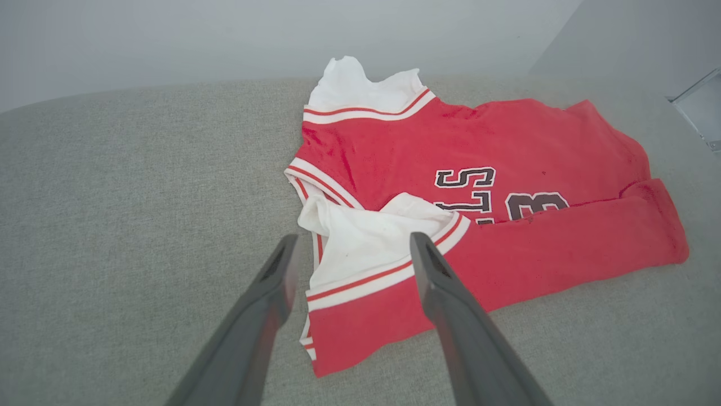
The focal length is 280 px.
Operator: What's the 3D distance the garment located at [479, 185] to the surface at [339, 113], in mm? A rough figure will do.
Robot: 168 millimetres.
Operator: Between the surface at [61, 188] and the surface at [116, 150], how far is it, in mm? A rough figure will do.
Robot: 59 millimetres.
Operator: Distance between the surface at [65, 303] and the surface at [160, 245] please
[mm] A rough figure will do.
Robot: 82 millimetres.
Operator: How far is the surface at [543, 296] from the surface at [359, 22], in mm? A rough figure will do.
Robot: 464 millimetres.
